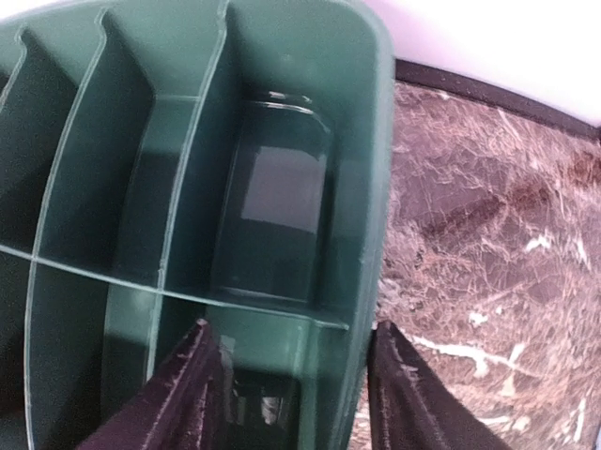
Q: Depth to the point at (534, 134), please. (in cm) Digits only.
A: 18.4
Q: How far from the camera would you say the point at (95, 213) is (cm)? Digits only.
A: 13.9
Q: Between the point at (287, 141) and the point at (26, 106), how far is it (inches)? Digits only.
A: 6.0
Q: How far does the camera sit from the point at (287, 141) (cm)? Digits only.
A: 17.6
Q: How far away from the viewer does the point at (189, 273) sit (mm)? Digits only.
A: 124
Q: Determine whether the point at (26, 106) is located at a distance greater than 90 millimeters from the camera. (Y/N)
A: Y
